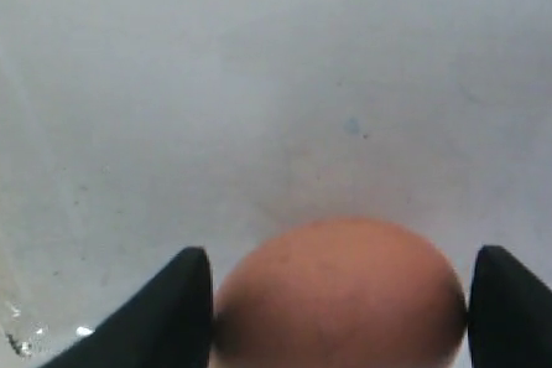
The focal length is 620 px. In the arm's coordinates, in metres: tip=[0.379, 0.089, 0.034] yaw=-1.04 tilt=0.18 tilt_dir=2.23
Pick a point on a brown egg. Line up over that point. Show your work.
Brown egg: at (340, 320)
Spot straight below the gripper: (346, 304)
Error right in the picture ≈ 0.001 m
Error up in the picture ≈ 0.004 m
Picture right, in the arm's axes = (cos(yaw), sin(yaw)) = (cos(-1.04), sin(-1.04)) = (0.506, -0.862)
Picture up, in the arm's axes = (-sin(yaw), cos(yaw)) = (0.862, 0.506)
Move = error right × picture right + error up × picture up = 0.001 × (0.506, -0.862) + 0.004 × (0.862, 0.506) = (0.004, 0.001) m
Target = tip + move = (0.379, 0.089) + (0.004, 0.001) = (0.383, 0.090) m
Length of the move = √(0.004² + 0.001²) = 0.004 m
Lined up before the move (within 0.02 m)? 0.004 < 0.02, so yes
